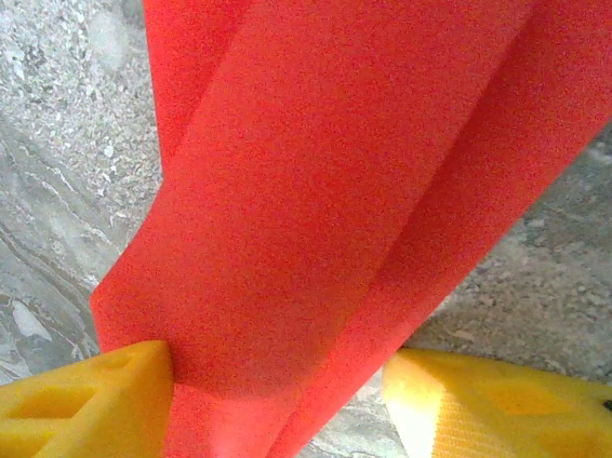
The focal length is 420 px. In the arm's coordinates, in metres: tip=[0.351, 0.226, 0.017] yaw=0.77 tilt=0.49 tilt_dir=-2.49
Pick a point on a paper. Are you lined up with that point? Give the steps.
Paper: at (349, 156)
Where the gripper would land: (290, 358)
Offset right in the picture: about 0.014 m
Offset up in the picture: about 0.049 m
Picture right, in the arm's axes = (cos(yaw), sin(yaw)) = (cos(0.77), sin(0.77)) = (0.718, 0.696)
Picture up, in the arm's axes = (-sin(yaw), cos(yaw)) = (-0.696, 0.718)
Move = offset right * picture right + offset up * picture up = 0.014 * (0.718, 0.696) + 0.049 * (-0.696, 0.718) = (-0.024, 0.045) m
Goal = tip + move = (0.351, 0.226) + (-0.024, 0.045) = (0.327, 0.271) m
Length of the move = sqrt((-0.024)^2 + 0.045^2) = 0.051 m
Lined up (within 0.02 m)? 0.051 >= 0.02, so no
